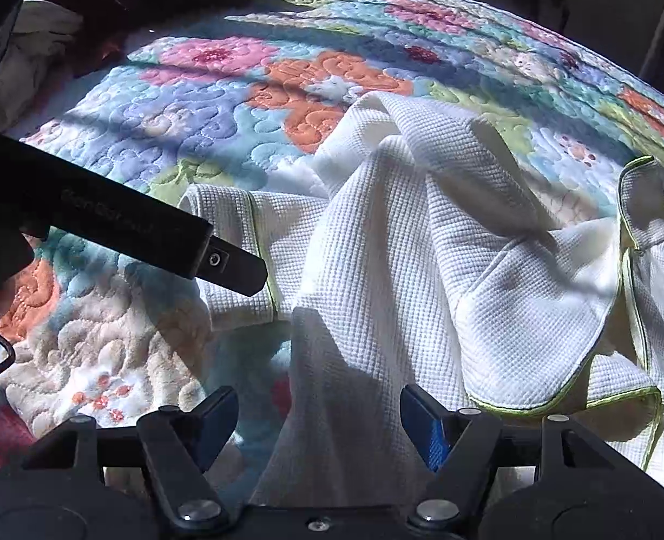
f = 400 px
Input: From the camera, how far is the white waffle garment at 431,252?
Options: 11.7 cm | 21.0 cm
Output: 21.0 cm
Input: Estimate the distance that separates the spot at 603,330 and the white waffle garment at 431,252.
Options: 10.5 cm | 5.1 cm
Output: 10.5 cm
Input: Range to the spot at 380,429?
Options: 8.2 cm | 16.5 cm
Output: 16.5 cm
Input: How far does the spot at 603,330 lie from the point of view of this shot?
Options: 17.9 cm | 31.7 cm
Output: 17.9 cm
Input: Need the farther of the spot at 548,450 and the spot at 343,96 from the camera.
Options: the spot at 548,450 | the spot at 343,96
Output: the spot at 343,96
Input: is the spot at 454,18 behind the spot at 95,303 depth-wise
Options: Yes | No
Output: Yes
Input: From the camera, how far is the spot at 428,304?
Options: 19.6 cm | 32.9 cm
Output: 19.6 cm
